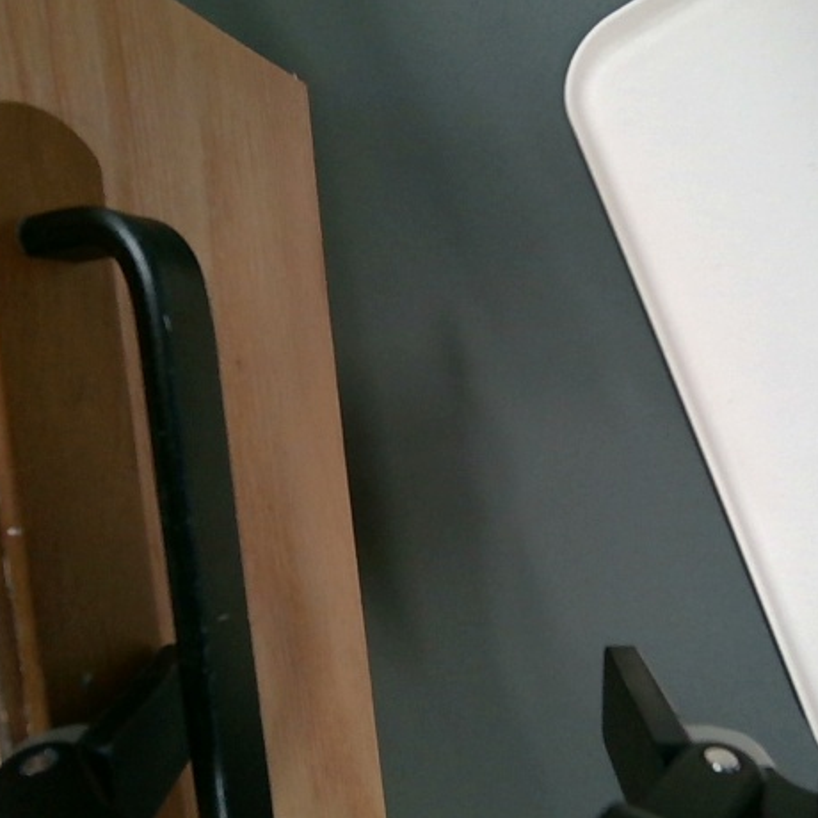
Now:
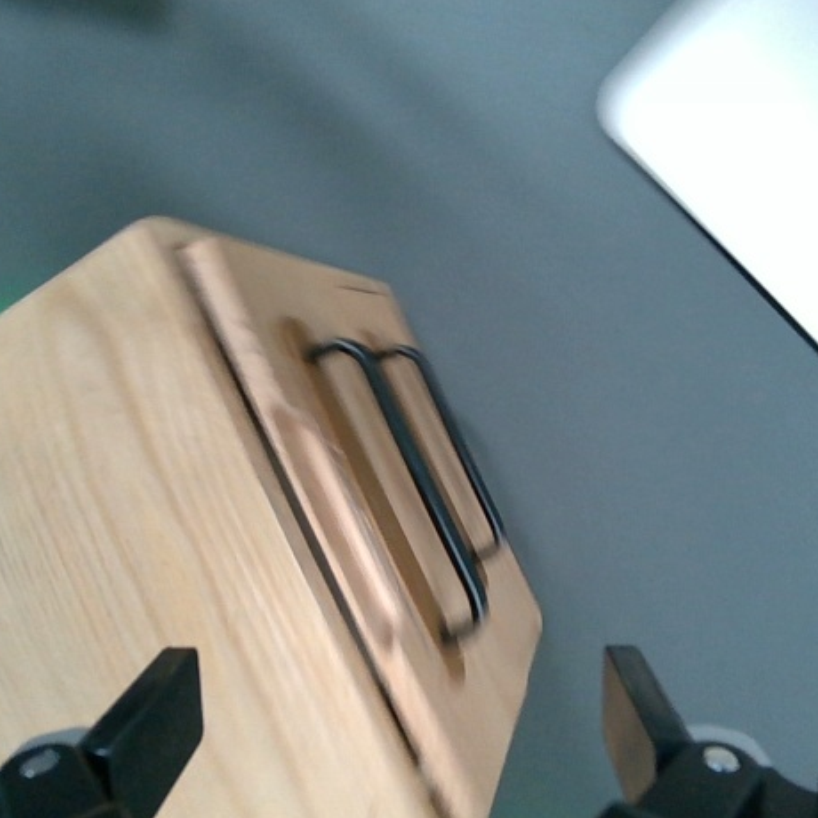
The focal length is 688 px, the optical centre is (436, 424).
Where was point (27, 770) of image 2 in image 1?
on the gripper
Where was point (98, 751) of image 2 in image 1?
on the gripper
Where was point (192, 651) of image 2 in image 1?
on the gripper
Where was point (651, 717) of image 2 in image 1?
on the gripper
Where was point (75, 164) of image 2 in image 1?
out of view
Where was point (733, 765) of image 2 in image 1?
on the gripper
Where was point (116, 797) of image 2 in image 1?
on the gripper
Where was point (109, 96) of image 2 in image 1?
out of view
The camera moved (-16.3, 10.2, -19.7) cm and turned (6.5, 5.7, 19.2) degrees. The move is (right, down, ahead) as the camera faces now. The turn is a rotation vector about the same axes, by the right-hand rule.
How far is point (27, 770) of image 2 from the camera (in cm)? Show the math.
Match in image 1: it moves with the camera, so can't triangulate
Depth by eye ≈ 9.7 cm
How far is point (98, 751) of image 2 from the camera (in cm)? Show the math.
Match in image 1: it moves with the camera, so can't triangulate
Depth by eye ≈ 10.7 cm
